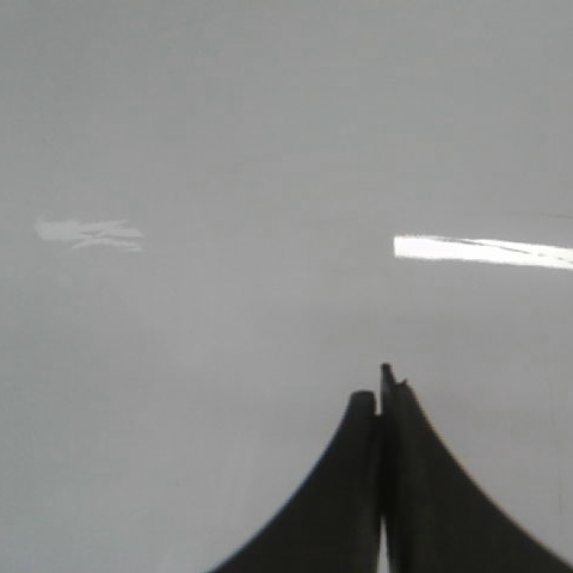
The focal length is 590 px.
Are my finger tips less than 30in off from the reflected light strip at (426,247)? yes
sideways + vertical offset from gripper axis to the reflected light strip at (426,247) right: 1.3in and down: 2.2in
